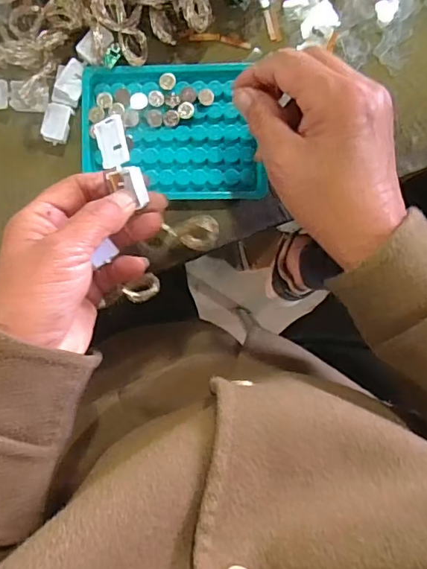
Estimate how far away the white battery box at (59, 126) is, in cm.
33.0
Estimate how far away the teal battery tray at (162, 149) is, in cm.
32.9
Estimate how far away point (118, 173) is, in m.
0.27
